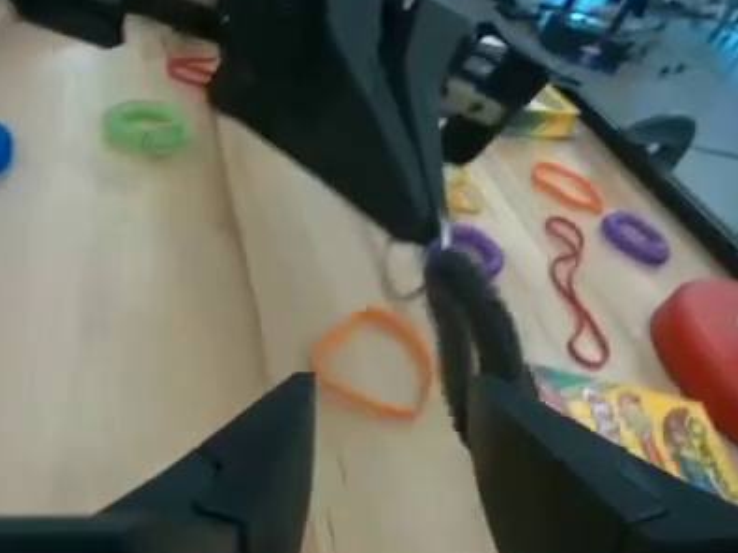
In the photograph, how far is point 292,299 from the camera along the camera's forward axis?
293mm

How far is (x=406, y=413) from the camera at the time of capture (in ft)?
0.862

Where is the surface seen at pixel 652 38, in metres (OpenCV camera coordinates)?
(2.070, -1.737, 4.530)

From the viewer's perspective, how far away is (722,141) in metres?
3.649

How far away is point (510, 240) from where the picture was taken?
408 mm

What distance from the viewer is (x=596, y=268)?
0.419 meters

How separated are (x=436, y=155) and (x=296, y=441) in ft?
0.357

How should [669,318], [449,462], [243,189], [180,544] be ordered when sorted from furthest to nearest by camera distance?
[669,318]
[243,189]
[449,462]
[180,544]

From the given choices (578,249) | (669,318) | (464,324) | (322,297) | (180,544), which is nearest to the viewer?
(180,544)

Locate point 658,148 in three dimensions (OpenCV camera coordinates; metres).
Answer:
(0.289, -0.128, 0.618)

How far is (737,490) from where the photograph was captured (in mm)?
261

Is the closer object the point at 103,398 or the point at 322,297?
the point at 103,398

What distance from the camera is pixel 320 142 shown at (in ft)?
0.563

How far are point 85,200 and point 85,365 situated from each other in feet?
0.339

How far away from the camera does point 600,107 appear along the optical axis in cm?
63.1

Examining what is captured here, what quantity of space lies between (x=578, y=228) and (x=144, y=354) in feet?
1.076

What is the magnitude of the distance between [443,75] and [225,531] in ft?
0.542

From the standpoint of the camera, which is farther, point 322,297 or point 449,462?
point 322,297

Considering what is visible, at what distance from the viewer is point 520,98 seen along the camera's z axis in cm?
24.7

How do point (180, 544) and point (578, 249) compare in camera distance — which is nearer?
point (180, 544)

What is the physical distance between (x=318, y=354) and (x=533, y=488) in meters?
0.198

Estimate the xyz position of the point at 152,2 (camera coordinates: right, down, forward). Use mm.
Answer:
(-63, -79, 174)

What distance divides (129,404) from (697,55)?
17.506ft
